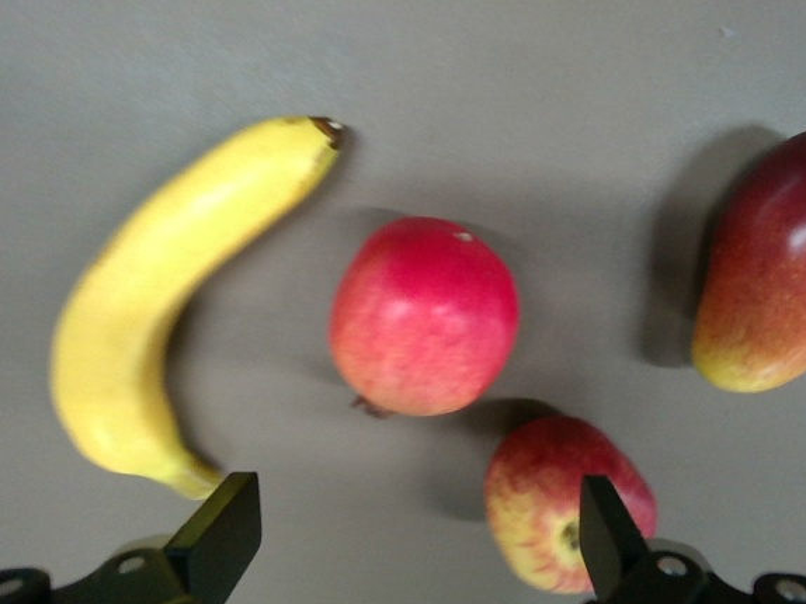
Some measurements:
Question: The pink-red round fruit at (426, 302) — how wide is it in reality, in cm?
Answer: 7.0 centimetres, roughly.

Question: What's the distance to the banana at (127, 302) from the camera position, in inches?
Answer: Looks like 8.4 inches.

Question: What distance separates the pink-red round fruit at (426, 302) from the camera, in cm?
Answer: Estimated at 18.9 centimetres.

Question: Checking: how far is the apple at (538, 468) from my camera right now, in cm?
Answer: 23.1 centimetres from the camera.

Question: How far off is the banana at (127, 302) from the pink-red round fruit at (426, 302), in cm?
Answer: My estimate is 12.2 centimetres.

